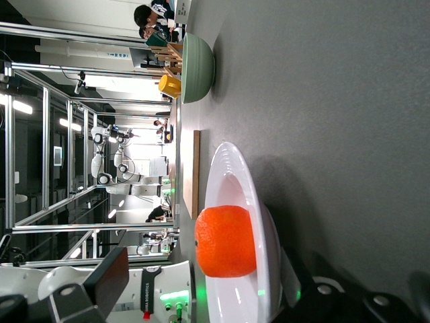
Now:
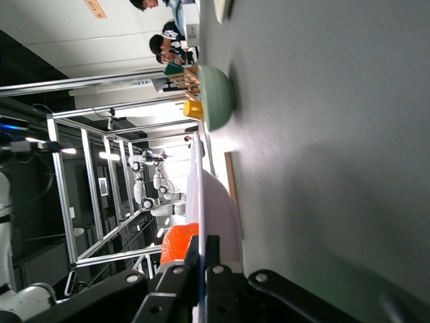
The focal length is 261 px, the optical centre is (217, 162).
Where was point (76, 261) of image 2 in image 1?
[13, 227]
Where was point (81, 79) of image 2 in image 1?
[51, 30]
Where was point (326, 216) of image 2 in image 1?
[289, 179]
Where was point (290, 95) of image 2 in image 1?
[275, 60]
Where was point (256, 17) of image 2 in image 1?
out of view
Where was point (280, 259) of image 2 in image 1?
hidden
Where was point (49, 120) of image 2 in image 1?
[7, 68]
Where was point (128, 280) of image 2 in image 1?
on the gripper
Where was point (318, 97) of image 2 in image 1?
[303, 58]
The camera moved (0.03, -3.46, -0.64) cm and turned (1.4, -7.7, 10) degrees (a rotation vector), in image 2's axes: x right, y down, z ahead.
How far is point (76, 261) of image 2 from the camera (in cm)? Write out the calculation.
In image 1: (13, 227)
Lens distortion: small
Without the rotation = (13, 227) rotated by (-1.4, 7.7, -10) degrees = (76, 257)
Disparity in y = 257 − 261 = -4 px, too small to triangulate
Depth by eye ≈ 206.0 cm
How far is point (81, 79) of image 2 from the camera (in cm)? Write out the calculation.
In image 1: (51, 30)
Lens distortion: small
Without the rotation = (51, 30) rotated by (-1.4, 7.7, -10) degrees = (80, 73)
Disparity in y = 73 − 79 = -6 px, too small to triangulate
Depth by eye ≈ 139.3 cm
